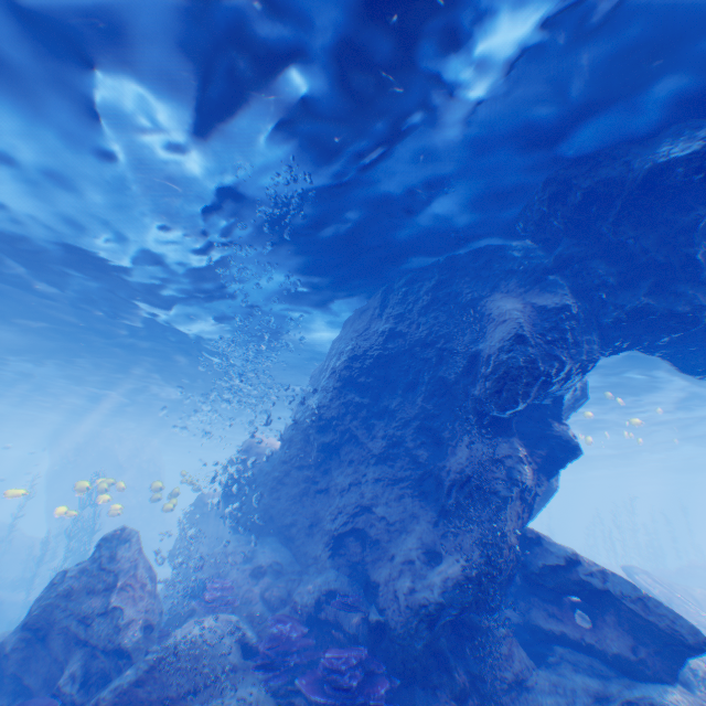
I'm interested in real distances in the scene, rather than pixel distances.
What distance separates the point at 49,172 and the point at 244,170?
4.61 m

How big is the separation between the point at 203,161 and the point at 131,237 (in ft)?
13.0

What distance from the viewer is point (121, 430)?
38.4 metres

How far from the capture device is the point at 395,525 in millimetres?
9484

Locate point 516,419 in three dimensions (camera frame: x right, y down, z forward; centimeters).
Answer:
(458, 187, 988)

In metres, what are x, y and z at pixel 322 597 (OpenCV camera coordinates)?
(-0.81, 6.51, 9.41)

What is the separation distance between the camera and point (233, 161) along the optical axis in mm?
7750

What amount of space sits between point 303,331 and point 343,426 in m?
5.22

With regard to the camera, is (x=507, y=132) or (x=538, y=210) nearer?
(x=507, y=132)

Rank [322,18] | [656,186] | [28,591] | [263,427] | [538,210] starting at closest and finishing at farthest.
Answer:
[322,18] → [656,186] → [538,210] → [28,591] → [263,427]

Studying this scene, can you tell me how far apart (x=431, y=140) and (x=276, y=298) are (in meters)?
7.51

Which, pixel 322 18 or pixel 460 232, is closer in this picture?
pixel 322 18

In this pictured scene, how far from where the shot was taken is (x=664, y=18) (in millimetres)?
5273

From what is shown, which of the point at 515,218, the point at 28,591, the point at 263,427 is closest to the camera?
the point at 515,218

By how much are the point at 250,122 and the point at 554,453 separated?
35.0 feet

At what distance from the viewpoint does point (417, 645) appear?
709cm

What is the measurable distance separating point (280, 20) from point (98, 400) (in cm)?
2977

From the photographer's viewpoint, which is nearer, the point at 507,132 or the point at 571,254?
the point at 507,132

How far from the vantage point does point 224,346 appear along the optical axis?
666 inches

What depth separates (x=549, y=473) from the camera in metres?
9.55

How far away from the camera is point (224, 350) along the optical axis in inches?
680

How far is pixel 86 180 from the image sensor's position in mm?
8352

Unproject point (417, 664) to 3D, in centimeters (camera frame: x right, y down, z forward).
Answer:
(129, 624, 707)
